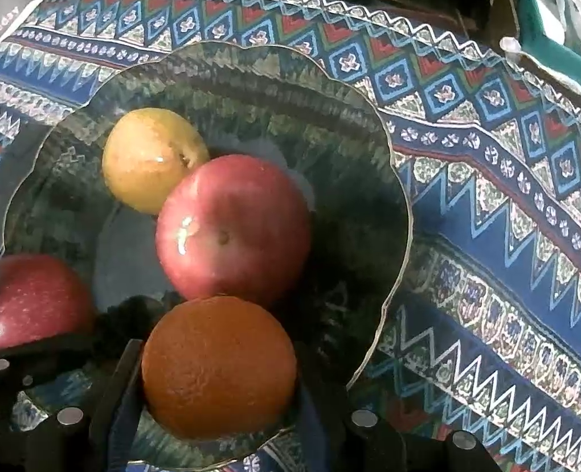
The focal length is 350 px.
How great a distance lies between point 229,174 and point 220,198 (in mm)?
11

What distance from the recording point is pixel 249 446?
11.4 cm

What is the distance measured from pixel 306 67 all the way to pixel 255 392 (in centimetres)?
16.2

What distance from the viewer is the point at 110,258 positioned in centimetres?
20.7

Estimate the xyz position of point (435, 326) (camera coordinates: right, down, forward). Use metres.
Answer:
(0.070, 0.040, 0.152)

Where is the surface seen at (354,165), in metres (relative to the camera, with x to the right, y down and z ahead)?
(0.031, -0.033, 0.165)

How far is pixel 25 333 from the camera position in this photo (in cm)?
11.1

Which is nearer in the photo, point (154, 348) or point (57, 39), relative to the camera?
point (154, 348)

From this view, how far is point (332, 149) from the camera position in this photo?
176 mm

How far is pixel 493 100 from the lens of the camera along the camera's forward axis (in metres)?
0.178

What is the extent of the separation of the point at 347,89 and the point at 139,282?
162 mm

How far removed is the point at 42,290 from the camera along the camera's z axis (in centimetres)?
12.4

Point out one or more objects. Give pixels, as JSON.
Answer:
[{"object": "fragile-looking glass bowl", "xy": [392, 202]}]

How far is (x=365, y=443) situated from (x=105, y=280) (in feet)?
0.632

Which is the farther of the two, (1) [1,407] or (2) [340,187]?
(2) [340,187]

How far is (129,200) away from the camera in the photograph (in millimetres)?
175

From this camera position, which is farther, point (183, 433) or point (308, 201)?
point (308, 201)

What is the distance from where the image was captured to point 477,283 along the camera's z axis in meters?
0.158
